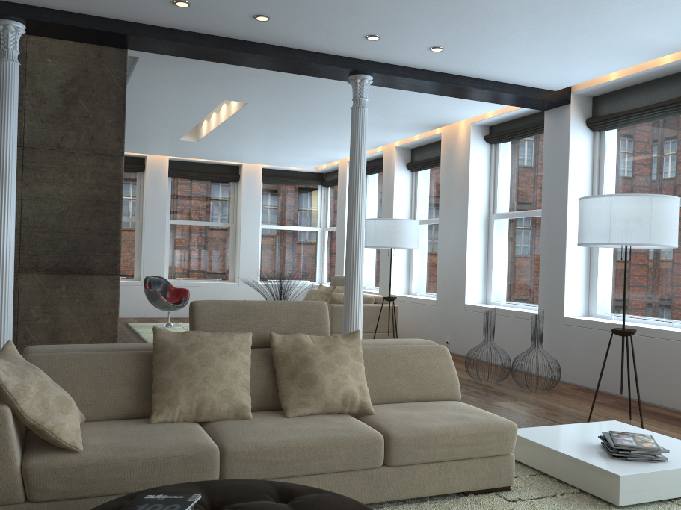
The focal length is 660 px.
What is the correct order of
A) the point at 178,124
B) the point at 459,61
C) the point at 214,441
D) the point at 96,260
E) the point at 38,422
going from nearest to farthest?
the point at 38,422
the point at 214,441
the point at 96,260
the point at 459,61
the point at 178,124

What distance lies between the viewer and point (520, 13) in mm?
4773

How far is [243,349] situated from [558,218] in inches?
184

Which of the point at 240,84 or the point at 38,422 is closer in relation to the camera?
the point at 38,422

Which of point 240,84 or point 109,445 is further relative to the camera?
point 240,84

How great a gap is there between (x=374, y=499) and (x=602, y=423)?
1.96 meters

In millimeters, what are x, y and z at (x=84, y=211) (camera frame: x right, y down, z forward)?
(-2110, -358, 5442)

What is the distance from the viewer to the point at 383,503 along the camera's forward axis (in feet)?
10.4

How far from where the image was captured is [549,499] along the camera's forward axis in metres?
3.33

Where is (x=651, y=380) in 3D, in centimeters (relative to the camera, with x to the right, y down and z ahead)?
(274, 111, 589)

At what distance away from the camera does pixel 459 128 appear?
28.9 feet

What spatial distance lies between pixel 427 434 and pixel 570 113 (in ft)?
15.8

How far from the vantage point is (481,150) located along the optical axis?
28.4ft

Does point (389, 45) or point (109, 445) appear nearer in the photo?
point (109, 445)

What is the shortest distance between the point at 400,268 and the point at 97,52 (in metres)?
6.13

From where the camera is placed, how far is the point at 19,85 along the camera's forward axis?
524 cm

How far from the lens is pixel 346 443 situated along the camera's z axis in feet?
9.95

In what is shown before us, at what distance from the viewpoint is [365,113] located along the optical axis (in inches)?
242

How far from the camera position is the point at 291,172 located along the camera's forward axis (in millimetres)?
13594

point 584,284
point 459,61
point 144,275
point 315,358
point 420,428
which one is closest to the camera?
point 420,428

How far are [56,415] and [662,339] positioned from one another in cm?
505

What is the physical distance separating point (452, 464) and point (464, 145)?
19.8 feet

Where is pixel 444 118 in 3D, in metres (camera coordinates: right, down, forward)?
(1.29, -1.70, 8.28)
